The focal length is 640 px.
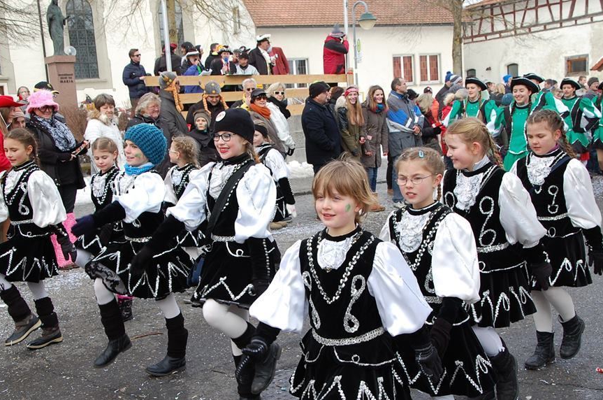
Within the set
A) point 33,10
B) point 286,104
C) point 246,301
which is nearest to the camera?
point 246,301

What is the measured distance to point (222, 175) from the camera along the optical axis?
4.01m

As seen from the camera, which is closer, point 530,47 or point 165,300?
point 165,300

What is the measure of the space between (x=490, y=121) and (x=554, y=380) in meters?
6.72

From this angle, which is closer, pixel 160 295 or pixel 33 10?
pixel 160 295

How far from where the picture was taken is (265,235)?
12.4 ft

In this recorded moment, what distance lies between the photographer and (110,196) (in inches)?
187

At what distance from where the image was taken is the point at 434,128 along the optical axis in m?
11.6

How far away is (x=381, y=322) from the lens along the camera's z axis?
2.86m

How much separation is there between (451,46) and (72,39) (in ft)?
70.6

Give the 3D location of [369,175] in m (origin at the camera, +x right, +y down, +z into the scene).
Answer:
(1.12, -0.39, 10.54)

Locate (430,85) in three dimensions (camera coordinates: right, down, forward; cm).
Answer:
(753, -666, 3763)

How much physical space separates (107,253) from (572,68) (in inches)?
1458

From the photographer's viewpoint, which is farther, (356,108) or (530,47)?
(530,47)

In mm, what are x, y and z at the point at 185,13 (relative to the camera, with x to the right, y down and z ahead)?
(-5895, -9462, 32511)

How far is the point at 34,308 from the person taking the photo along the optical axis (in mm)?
6317

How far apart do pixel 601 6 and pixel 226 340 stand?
3641 centimetres

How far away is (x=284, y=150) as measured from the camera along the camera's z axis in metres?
9.31

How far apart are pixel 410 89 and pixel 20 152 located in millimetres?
8941

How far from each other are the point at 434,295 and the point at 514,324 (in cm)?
227

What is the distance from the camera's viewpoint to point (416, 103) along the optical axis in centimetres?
1203

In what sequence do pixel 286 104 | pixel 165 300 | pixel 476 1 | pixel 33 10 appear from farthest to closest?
pixel 476 1 → pixel 33 10 → pixel 286 104 → pixel 165 300

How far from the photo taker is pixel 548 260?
4.32 m
